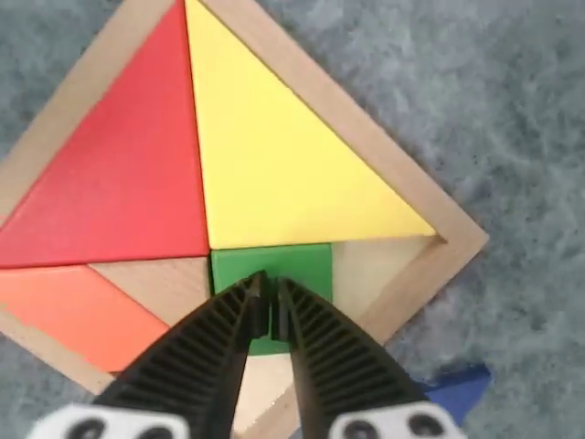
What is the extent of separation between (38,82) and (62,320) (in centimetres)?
7.0

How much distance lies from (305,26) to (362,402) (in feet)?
0.326

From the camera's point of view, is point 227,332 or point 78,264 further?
point 78,264

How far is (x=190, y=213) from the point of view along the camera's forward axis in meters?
0.118

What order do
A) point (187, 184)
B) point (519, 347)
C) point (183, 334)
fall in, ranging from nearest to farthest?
point (183, 334), point (187, 184), point (519, 347)

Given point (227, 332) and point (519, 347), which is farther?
point (519, 347)

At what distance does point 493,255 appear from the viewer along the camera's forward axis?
13.9cm

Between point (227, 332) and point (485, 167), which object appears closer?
point (227, 332)

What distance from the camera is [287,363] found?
0.461 ft

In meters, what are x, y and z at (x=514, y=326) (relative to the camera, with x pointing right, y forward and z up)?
(0.079, 0.146, -0.039)

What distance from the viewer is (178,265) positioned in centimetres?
12.2

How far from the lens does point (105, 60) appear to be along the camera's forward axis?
0.110 m

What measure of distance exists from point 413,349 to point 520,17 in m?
0.110

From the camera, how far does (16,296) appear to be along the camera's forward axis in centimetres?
12.2

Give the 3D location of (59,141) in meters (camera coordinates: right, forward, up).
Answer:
(-0.062, 0.113, 0.020)

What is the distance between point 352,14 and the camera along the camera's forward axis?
0.394ft

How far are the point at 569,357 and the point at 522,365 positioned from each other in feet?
0.060

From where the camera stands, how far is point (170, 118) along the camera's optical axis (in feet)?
0.367

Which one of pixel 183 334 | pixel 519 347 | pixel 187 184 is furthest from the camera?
pixel 519 347

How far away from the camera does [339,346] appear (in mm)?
95

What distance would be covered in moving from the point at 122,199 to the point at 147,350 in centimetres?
4.5

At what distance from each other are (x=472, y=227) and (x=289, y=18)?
3.24 inches

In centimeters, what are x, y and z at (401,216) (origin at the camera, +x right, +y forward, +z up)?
(3.4, 12.2, -0.1)
